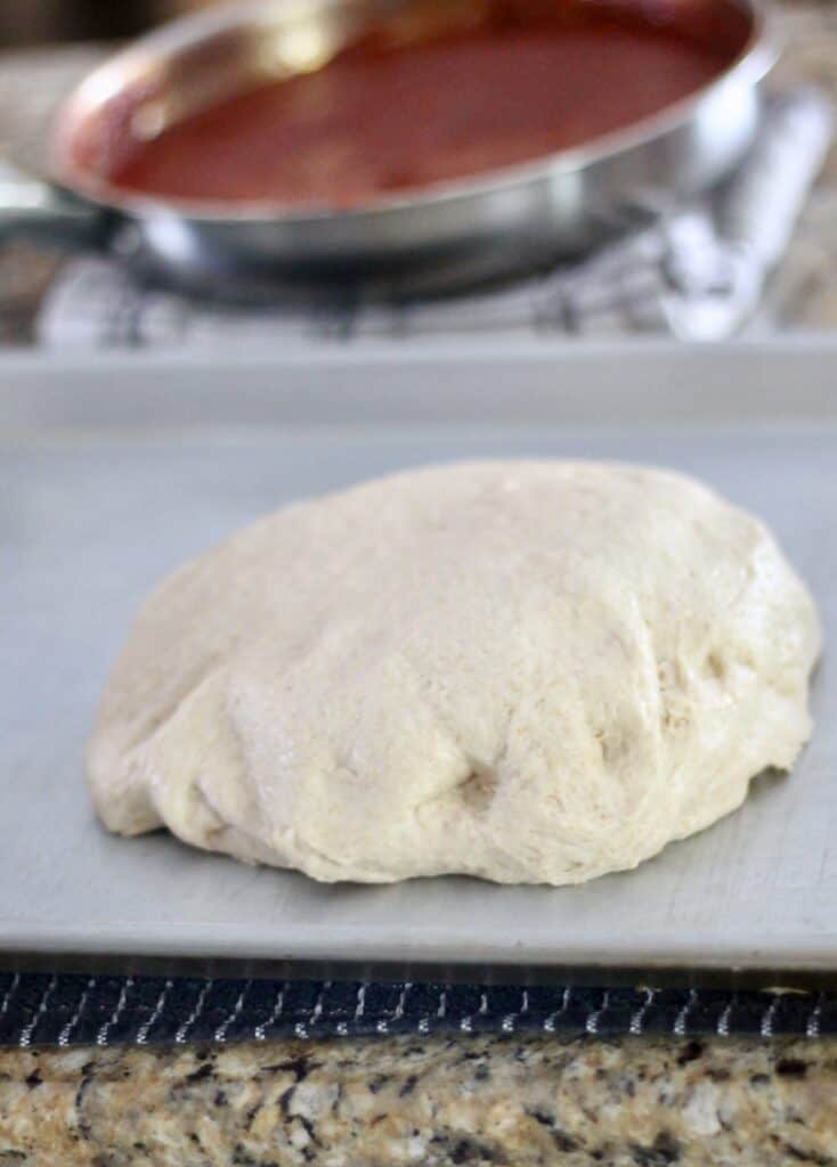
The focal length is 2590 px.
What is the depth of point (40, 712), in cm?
87.7
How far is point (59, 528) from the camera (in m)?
0.980
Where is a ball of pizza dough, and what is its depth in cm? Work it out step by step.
Position in the image: (462, 677)
Opposite edges: (95, 729), (819, 630)
Apparent span = sqrt((819 - 95)**2 + (729 - 630)**2) = 731 px
Real span ~ 22.7 cm
Depth = focal length * real span / apparent span = 2590 * 22.7 / 731 = 80.4 cm
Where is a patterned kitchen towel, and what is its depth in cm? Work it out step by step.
Position in the image: (579, 298)
Opposite edges: (48, 344), (789, 228)
Apparent span = sqrt((789 - 48)**2 + (344 - 228)**2) = 750 px
Real span ~ 31.9 cm
Depth = focal length * real span / apparent span = 2590 * 31.9 / 750 = 110.2 cm
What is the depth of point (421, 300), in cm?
110.0
